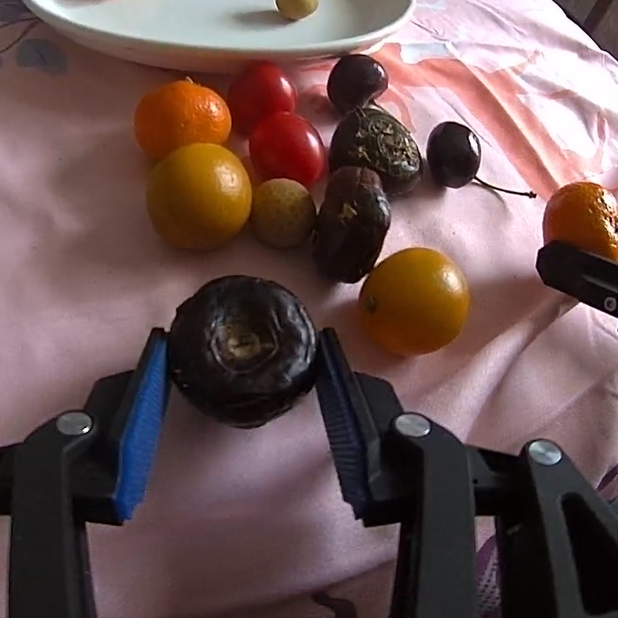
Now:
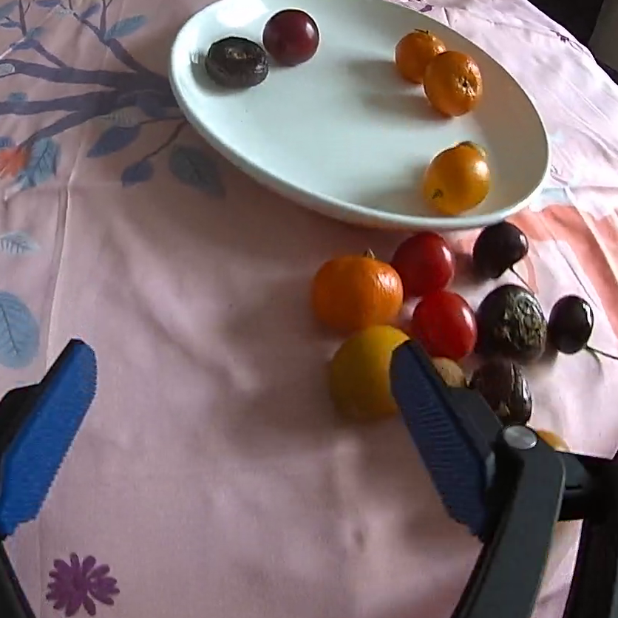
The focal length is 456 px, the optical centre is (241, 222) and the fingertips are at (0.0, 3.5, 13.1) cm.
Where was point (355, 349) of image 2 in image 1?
[170, 170]
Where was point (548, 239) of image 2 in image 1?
[425, 86]
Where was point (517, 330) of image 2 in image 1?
[377, 150]
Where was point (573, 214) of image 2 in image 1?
[457, 66]
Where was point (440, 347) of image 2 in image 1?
[279, 169]
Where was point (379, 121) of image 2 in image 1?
out of view
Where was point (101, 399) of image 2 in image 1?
out of view
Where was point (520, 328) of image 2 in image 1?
[380, 147]
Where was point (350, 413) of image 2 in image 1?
[175, 241]
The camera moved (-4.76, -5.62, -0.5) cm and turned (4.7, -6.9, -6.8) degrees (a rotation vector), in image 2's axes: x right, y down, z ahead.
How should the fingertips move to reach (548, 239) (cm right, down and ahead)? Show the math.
Match in image 1: (425, 86)
Lens distortion: too large to triangulate
Estimated depth: about 23.7 cm
Right of the camera: about 19.2 cm
Down from the camera: about 1.1 cm
From the fingertips = (right, down, depth) - fingertips = (19.2, 1.1, 23.7) - (0.0, 3.5, 13.1) = (19.2, -2.4, 10.6) cm
Would the fingertips close on that exact spot? no
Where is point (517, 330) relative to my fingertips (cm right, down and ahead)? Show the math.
Match in image 1: (377, 150)
Lens distortion: too large to triangulate
Estimated depth: about 17.5 cm
Right of the camera: about 12.6 cm
Down from the camera: about 4.9 cm
From the fingertips = (right, down, depth) - fingertips = (12.6, 4.9, 17.5) - (0.0, 3.5, 13.1) = (12.6, 1.4, 4.4) cm
Would the fingertips close on that exact spot? no
